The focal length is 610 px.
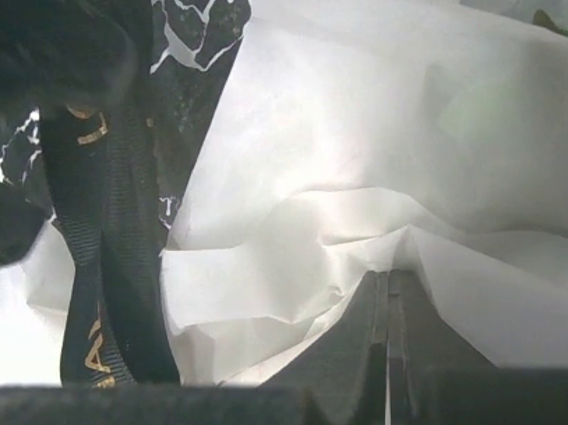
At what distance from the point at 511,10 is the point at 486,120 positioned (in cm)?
3.3

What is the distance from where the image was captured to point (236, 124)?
145 millimetres

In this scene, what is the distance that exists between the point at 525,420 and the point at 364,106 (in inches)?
4.05

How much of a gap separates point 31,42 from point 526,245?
0.284 feet

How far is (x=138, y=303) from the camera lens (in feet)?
0.492

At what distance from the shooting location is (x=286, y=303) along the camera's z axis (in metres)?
0.147

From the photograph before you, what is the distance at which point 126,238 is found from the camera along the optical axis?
0.149 m

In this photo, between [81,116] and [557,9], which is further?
[81,116]

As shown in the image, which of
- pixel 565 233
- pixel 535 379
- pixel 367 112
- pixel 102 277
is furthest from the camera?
pixel 102 277

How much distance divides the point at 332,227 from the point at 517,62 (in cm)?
5.9

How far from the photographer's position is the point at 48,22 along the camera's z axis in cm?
8.8

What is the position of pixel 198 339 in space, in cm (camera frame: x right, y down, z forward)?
(-2.0, 3.1, 15.5)

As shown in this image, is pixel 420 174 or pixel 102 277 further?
pixel 102 277

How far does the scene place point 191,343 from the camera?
0.155 metres

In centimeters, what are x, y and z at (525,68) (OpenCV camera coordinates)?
(4.2, -2.5, 10.0)

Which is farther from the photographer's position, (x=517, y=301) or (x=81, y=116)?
(x=81, y=116)

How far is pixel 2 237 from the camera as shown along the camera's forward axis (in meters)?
0.125

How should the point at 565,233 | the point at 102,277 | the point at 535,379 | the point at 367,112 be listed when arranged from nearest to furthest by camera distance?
the point at 535,379
the point at 565,233
the point at 367,112
the point at 102,277

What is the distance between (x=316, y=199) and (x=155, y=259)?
0.134 feet

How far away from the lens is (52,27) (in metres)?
0.088

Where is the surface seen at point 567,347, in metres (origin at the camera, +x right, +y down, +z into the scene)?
(0.049, 0.024, 0.099)

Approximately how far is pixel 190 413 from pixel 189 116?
0.545ft

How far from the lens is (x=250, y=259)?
14.6 cm
